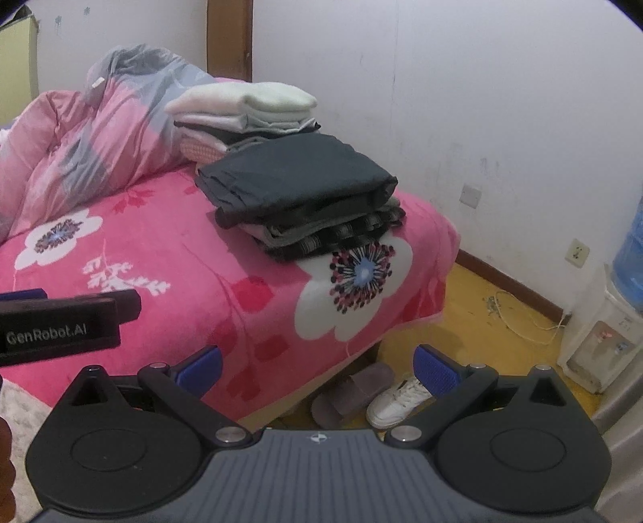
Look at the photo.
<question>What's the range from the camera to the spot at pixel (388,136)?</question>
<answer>Approximately 1.219 meters.</answer>
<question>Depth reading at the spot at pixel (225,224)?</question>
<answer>Looks like 0.371 meters.</answer>
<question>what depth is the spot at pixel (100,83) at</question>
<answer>About 0.510 meters.</answer>
